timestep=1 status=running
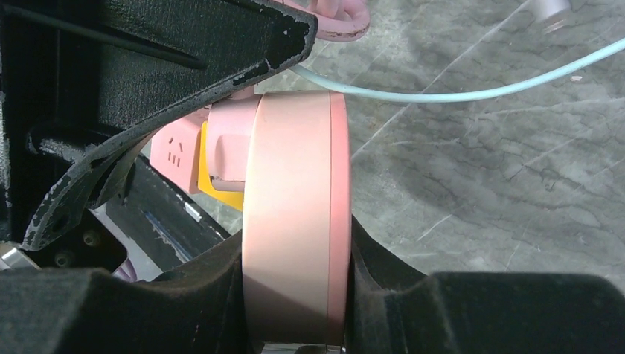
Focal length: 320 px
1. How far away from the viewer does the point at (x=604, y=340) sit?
1.1 inches.
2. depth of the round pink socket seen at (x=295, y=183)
3.4 inches.
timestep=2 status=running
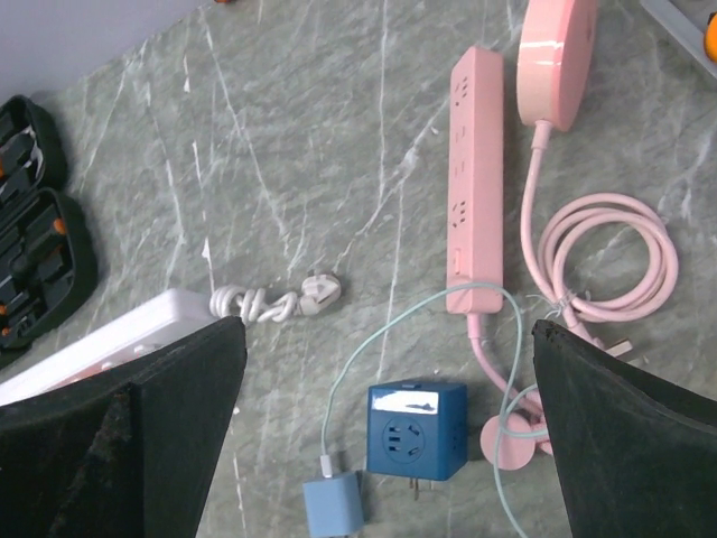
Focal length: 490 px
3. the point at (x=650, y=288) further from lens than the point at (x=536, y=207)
Nope.
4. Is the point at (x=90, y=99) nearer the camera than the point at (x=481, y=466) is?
Nope.
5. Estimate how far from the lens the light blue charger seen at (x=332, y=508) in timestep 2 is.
15.1 inches.
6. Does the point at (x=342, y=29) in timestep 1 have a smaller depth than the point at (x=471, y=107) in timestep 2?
Yep.
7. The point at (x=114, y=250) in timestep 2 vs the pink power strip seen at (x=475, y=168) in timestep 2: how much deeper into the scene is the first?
9.2 inches.
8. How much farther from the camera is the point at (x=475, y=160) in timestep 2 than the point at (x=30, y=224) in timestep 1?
9.4 inches.
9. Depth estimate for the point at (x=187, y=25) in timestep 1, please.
3.7 inches.
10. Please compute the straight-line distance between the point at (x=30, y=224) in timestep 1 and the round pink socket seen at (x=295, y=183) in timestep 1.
3.6 inches.
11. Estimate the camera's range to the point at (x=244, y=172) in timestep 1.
4.2 inches.
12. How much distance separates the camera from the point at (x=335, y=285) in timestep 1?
3.3 inches.
